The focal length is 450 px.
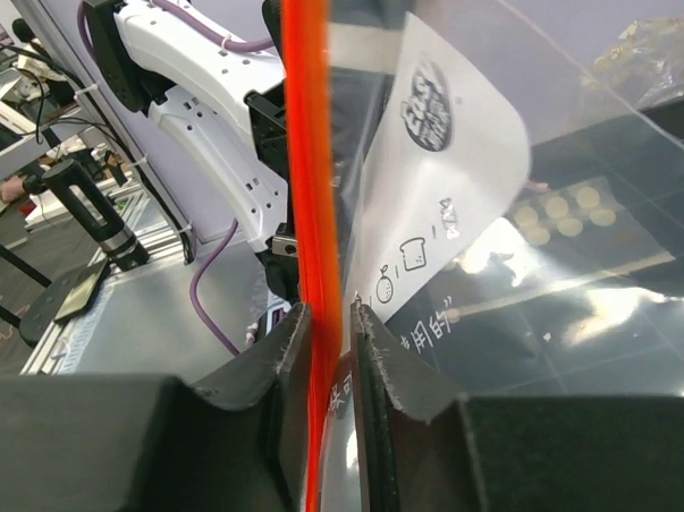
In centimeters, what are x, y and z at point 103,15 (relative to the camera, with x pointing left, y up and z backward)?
(20.4, 20.7, -37.7)

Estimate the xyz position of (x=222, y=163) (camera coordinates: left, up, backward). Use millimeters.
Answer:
(127, 99, -473)

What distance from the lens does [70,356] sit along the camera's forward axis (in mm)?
743

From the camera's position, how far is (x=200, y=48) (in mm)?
348

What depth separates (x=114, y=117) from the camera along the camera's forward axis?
71.2cm

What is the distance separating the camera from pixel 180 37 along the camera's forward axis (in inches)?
14.01

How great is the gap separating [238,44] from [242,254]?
50.2cm

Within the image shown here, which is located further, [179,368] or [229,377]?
[179,368]

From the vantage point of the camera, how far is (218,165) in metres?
0.473

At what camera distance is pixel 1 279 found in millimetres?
3028

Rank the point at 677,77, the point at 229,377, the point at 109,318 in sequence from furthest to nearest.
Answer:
1. the point at 109,318
2. the point at 677,77
3. the point at 229,377

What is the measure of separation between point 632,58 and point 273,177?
56.7 cm

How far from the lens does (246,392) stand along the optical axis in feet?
0.242

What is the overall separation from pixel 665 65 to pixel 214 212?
77.6 cm

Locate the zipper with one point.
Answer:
[311, 159]

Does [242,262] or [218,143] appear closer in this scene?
[218,143]

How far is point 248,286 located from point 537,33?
1.977 feet

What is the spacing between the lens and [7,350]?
2.426 meters
